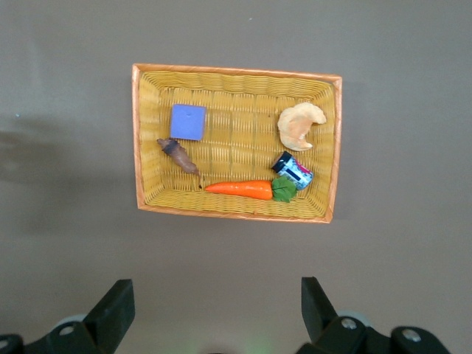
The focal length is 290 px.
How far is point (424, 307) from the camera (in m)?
0.657
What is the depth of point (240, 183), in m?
0.608
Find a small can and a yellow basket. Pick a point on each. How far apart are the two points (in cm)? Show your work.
Small can: pixel (285, 165), depth: about 57.1 cm
Yellow basket: pixel (245, 99), depth: about 59.4 cm
Gap across the image: about 15.9 cm
Depth gap = 59.4 - 57.1 = 2.3 cm
Total distance = sqrt(gap across the image^2 + depth gap^2) = sqrt(15.9^2 + 2.3^2) = 16.1 cm
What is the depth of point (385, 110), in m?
0.593
